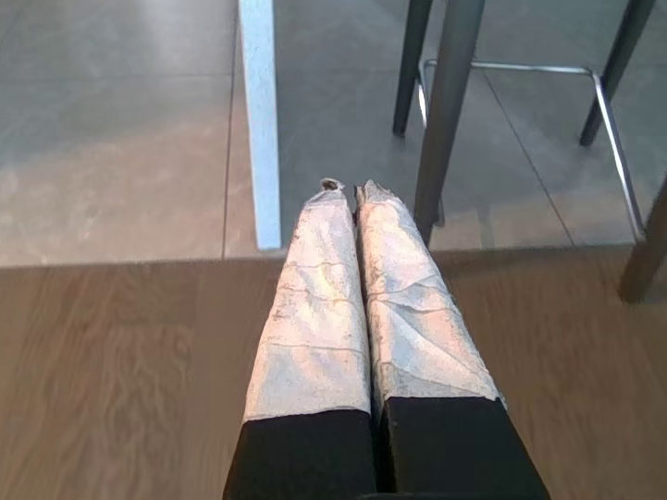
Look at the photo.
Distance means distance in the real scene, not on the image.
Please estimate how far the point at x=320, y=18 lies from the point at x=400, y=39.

About 0.24 metres apart.

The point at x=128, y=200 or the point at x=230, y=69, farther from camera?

It would be the point at x=230, y=69.

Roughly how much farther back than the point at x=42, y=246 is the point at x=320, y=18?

It's 0.64 metres farther away.

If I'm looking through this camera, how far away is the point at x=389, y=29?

About 1.63 metres.

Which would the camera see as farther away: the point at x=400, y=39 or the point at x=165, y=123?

The point at x=400, y=39 is more distant.

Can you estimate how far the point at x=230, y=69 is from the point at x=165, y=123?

I'd say 0.26 metres.

